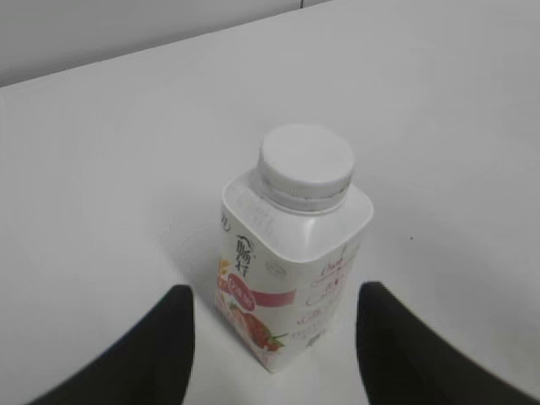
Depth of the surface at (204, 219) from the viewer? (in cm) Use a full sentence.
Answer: Measured from the camera, the surface at (204, 219) is 34.1 cm away.
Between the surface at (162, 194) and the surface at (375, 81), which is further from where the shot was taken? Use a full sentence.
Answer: Of the surface at (375, 81) and the surface at (162, 194), the more remote from the camera is the surface at (375, 81).
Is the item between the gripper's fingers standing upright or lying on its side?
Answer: Standing upright
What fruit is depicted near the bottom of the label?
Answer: A strawberry
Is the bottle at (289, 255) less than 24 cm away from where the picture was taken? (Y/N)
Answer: Y
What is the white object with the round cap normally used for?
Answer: Holding a drink
